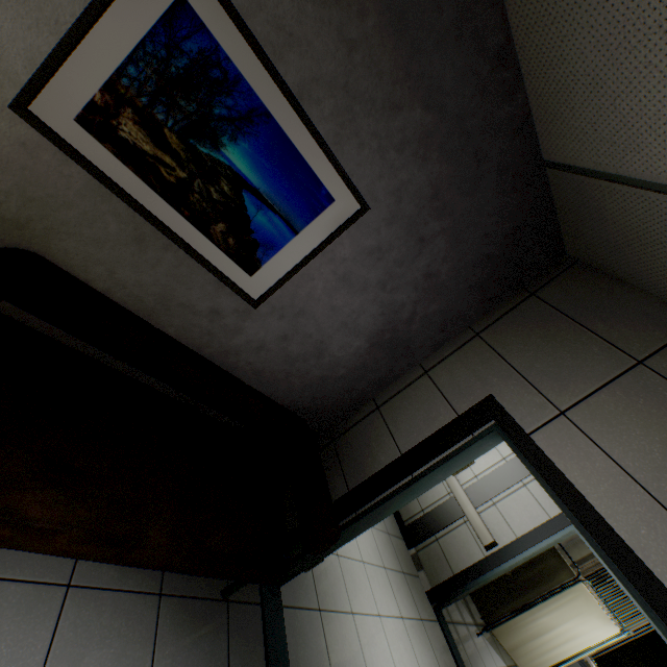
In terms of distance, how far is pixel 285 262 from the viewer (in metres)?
1.93

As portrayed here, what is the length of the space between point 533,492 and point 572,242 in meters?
3.63

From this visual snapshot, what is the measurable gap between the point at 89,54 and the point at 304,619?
364cm

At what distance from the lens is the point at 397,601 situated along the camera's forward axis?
3.84 meters

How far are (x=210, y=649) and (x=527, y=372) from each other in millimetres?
2560

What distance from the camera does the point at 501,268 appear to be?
2.41 m

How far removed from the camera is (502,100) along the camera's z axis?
1.76 meters

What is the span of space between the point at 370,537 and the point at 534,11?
494 centimetres

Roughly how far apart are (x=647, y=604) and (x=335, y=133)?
8.13ft

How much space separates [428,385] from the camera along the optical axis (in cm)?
258

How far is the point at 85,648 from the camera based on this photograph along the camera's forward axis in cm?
153

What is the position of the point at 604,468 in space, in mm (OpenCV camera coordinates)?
(1378, 685, 1692)

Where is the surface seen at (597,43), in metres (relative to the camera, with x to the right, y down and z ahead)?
(1.03, -1.13, 1.30)

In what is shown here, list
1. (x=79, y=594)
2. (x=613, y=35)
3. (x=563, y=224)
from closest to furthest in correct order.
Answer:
(x=613, y=35) < (x=79, y=594) < (x=563, y=224)

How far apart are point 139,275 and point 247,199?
0.70 meters

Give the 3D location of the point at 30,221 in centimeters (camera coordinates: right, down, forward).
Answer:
(-137, -51, 151)

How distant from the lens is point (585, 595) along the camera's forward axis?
4773mm

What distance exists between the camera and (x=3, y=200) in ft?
4.72

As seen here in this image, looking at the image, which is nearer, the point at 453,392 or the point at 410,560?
the point at 453,392

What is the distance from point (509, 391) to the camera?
7.20 ft

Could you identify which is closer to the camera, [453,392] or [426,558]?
[453,392]

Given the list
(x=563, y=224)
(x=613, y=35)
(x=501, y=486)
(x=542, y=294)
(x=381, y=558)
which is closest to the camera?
(x=613, y=35)
